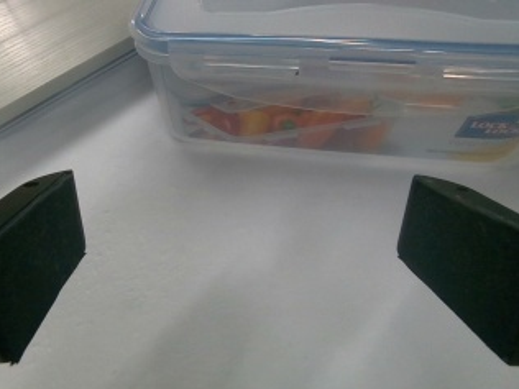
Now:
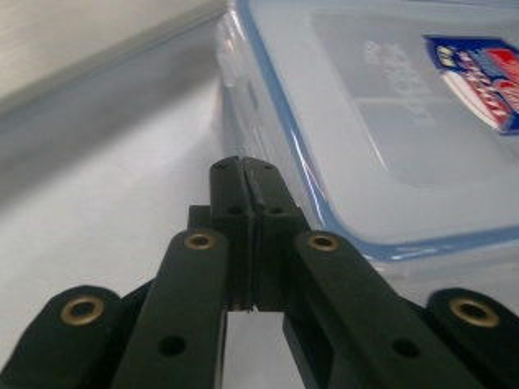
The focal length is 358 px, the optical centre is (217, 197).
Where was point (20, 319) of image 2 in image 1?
[104, 189]
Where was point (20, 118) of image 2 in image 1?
[104, 76]
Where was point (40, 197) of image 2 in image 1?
[117, 121]
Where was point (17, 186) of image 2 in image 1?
[102, 115]
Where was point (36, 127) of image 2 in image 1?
[115, 79]
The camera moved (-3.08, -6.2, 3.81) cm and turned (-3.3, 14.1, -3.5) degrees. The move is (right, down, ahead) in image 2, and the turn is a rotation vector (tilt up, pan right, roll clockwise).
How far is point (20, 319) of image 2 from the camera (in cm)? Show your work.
In image 1: (104, 189)
Lens distortion: small
Corrected for the turn = (104, 189) rotated by (3.3, -14.1, 3.5) degrees = (-3, 155)
Disparity in y = 155 - 319 = -164 px
Pixels from centre = 155 - 197 = -42 px
Depth = (focal length * move down - pixels from centre * move ahead) / disparity = (358 * (-6.2) - (-42) * 3.81) / (-164) = (-2219.6 - (-160.02)) / (-164) = -2059.58 / (-164) = 12.6 cm
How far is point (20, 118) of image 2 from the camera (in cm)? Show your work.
In image 1: (104, 76)
Lens distortion: small
Corrected for the turn = (104, 76) rotated by (3.3, -14.1, 3.5) degrees = (2, 26)
Disparity in y = 26 - 118 = -92 px
Pixels from centre = 26 - 197 = -171 px
Depth = (focal length * move down - pixels from centre * move ahead) / disparity = (358 * (-6.2) - (-171) * 3.81) / (-92) = (-2219.6 - (-651.51)) / (-92) = -1568.09 / (-92) = 17.0 cm
